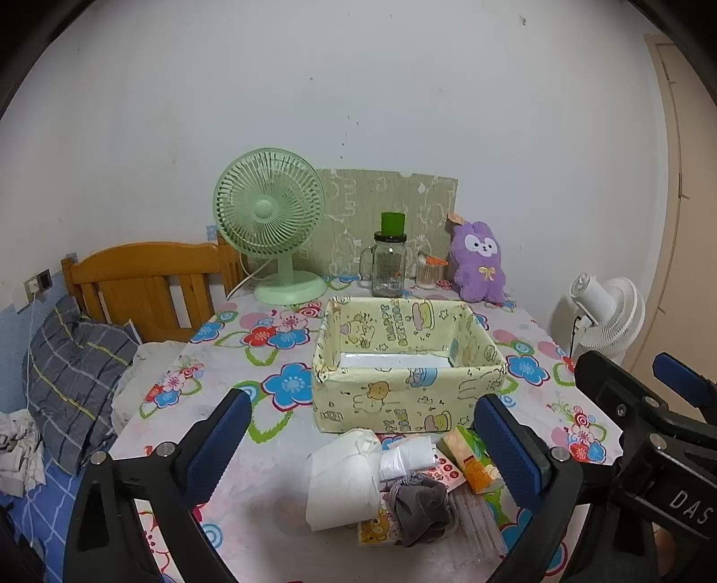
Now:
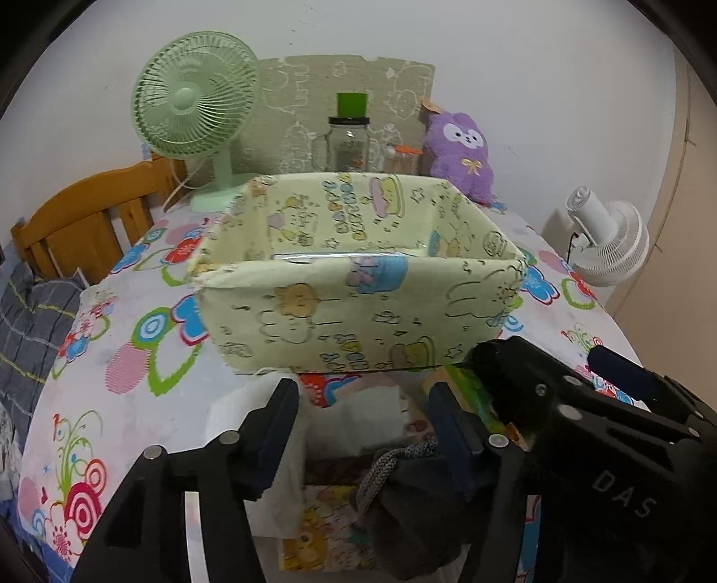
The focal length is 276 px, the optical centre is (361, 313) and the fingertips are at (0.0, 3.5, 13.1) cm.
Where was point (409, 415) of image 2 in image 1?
[437, 453]
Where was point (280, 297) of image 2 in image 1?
[369, 388]
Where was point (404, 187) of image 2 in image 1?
[435, 309]
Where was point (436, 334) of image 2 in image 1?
[452, 410]
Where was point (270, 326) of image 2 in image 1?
[359, 403]
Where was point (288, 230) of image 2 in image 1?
[353, 336]
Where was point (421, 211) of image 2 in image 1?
[446, 325]
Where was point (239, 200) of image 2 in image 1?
[328, 317]
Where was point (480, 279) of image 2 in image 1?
[477, 377]
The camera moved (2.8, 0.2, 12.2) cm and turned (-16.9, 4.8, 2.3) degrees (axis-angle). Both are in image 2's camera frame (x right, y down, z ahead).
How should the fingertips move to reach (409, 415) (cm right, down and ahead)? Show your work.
Same point in image 1: (437, 453)
Lens distortion: too large to triangulate
Depth by eye ~ 13.1 cm
Right of the camera ~ 2.4 cm
Down from the camera ~ 5.2 cm
Offset = (right, down, depth) - fingertips = (2.4, 5.2, 13.1) - (0.0, 3.5, 13.1) = (2.4, 1.7, 0.0) cm
Between the fingers? maybe
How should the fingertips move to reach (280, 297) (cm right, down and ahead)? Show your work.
Same point in image 1: (369, 388)
Lens distortion: small
Without the rotation = (369, 388) rotated by (16.9, -4.8, -2.3) degrees = (347, 305)
Disparity in x = 347 - 280 = 67 px
Pixels from centre = 347 - 361 = -14 px
Depth = (focal length * move right - pixels from centre * move ahead) / disparity = (276 * 2.8 - (-14) * 12.2) / 67 = (772.8 - (-170.8)) / 67 = 943.6 / 67 = 14.1 cm
Right of the camera = (x - centre x) * depth / focal length = (280 - 361) * 14.1 / 276 = -4.1 cm
Down from the camera = (y - centre y) * depth / focal length = (297 - 313) * 14.1 / 276 = -0.8 cm
Offset = (right, down, depth) - fingertips = (-4.1, -0.8, 14.1) - (0.0, 3.5, 13.1) = (-4.1, -4.3, 1.0) cm
Between the fingers? no
